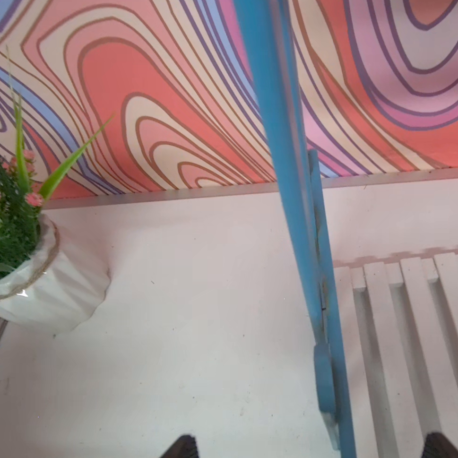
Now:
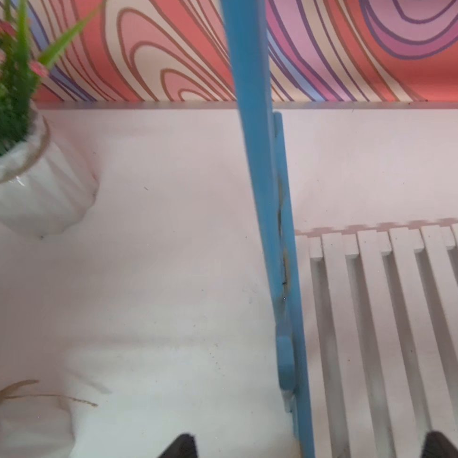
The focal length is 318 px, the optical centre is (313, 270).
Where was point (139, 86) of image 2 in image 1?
[160, 178]
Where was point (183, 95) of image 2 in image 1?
[200, 182]
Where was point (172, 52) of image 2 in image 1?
[186, 147]
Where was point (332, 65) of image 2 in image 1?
[342, 144]
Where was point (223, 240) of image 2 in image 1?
[220, 339]
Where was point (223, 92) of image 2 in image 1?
[236, 177]
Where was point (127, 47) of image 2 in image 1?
[146, 147]
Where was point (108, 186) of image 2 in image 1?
[119, 281]
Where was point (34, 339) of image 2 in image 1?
[29, 449]
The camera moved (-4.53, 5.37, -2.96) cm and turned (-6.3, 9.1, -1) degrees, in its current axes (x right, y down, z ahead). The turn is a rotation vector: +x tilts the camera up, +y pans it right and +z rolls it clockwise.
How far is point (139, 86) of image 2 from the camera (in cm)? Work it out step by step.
Same point in image 1: (160, 178)
Lens distortion: small, but non-square pixels can throw off triangulation
Depth by eye ~ 39.8 cm
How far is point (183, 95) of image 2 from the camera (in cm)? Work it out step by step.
Same point in image 1: (200, 182)
Lens distortion: small, but non-square pixels can throw off triangulation
Depth by eye ~ 40.9 cm
